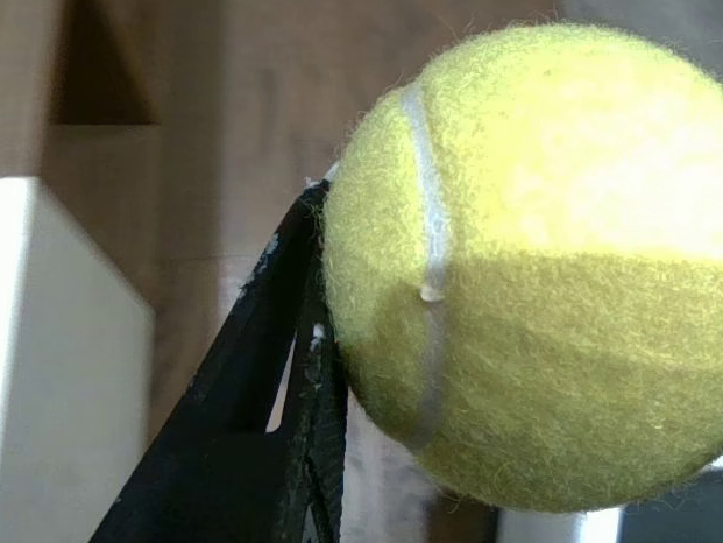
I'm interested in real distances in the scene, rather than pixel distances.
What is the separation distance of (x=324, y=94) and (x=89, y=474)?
20.48 inches

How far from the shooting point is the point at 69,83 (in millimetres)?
680

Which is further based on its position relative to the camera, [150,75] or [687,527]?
[150,75]

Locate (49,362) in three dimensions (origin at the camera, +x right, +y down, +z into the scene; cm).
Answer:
(-17.9, 5.2, 47.8)

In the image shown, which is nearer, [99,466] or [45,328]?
[45,328]

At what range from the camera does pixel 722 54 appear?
0.943 metres

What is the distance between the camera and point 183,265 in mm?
851

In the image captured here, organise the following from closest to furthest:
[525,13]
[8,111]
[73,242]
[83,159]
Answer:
[8,111] < [73,242] < [83,159] < [525,13]

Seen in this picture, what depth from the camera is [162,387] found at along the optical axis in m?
0.810

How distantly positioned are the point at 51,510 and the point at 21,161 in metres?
0.199

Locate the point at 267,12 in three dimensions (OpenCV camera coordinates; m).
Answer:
(-0.114, -0.315, 0.937)

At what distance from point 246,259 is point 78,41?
0.303m

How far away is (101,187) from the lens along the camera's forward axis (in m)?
0.743

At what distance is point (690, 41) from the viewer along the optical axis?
94.7 centimetres

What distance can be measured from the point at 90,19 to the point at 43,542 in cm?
35.9

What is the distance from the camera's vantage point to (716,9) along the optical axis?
0.964m

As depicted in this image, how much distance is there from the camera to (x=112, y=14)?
1.936 feet
